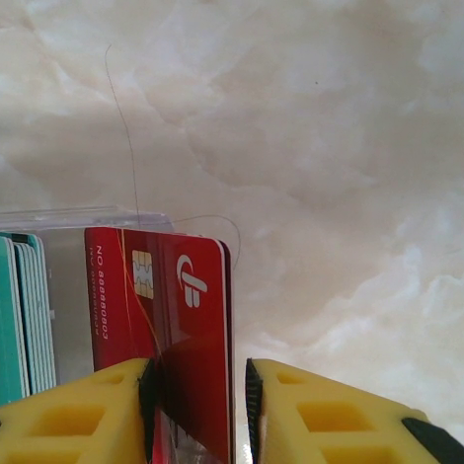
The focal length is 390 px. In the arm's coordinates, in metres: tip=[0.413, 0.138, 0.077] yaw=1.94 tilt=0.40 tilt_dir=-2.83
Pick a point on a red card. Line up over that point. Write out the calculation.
Red card: at (159, 286)
Going straight down, the gripper lands at: (203, 378)
Error right in the image ≈ -0.010 m
Error up in the image ≈ 0.023 m
Image right, in the arm's axes = (cos(yaw), sin(yaw)) = (cos(1.94), sin(1.94)) = (-0.361, 0.933)
Image up, in the arm's axes = (-sin(yaw), cos(yaw)) = (-0.933, -0.361)
Move = error right · image right + error up · image up = -0.010 · (-0.361, 0.933) + 0.023 · (-0.933, -0.361) = (-0.018, -0.018) m
Goal = tip + move = (0.413, 0.138) + (-0.018, -0.018) = (0.395, 0.120) m
Length of the move = √((-0.018)² + (-0.018)²) = 0.025 m
Already lined up (within 0.02 m)? 0.025 ≥ 0.02, so no
